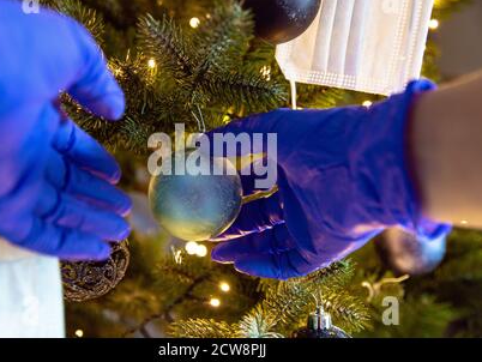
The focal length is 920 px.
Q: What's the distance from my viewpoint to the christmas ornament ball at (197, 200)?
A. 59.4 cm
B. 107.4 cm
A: A
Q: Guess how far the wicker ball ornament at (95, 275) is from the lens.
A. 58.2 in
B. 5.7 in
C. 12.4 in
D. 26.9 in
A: D
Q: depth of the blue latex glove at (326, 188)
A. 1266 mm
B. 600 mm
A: B
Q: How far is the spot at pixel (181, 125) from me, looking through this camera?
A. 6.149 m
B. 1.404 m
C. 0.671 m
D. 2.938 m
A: C
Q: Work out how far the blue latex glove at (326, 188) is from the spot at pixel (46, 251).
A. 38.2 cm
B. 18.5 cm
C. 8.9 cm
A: B
